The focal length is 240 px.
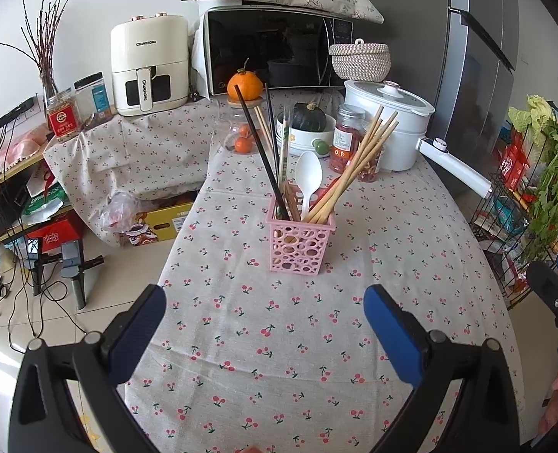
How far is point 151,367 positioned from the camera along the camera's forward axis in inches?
8.19

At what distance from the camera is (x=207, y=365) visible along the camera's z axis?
0.224 metres

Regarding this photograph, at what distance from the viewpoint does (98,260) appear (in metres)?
0.588

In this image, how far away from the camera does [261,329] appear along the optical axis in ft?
0.865

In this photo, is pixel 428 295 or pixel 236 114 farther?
pixel 236 114

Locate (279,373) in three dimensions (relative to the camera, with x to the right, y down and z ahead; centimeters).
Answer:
(0.3, 16.3, 22.5)

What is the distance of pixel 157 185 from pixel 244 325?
1.722 feet

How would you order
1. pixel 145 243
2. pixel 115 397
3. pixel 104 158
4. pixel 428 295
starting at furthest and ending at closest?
pixel 145 243
pixel 104 158
pixel 428 295
pixel 115 397

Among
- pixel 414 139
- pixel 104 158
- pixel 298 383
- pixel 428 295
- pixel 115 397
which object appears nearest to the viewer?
pixel 115 397

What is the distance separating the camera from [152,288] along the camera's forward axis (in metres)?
0.091

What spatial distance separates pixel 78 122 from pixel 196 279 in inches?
23.03

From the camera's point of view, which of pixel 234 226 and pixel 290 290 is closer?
pixel 290 290

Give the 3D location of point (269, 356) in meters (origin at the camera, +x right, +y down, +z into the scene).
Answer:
(-0.009, 0.148, 0.239)

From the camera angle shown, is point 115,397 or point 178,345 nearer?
point 115,397

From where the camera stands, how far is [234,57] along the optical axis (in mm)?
481

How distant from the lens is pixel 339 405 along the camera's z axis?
0.196m

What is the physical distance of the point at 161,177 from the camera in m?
0.623

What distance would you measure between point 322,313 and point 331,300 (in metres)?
0.023

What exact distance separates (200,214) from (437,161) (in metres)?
0.512

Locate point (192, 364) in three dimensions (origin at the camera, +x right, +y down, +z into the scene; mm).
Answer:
(-95, 158, 221)

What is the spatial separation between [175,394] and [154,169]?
591 millimetres

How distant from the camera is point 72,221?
25.29 inches

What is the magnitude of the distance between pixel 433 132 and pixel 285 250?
66.4 centimetres
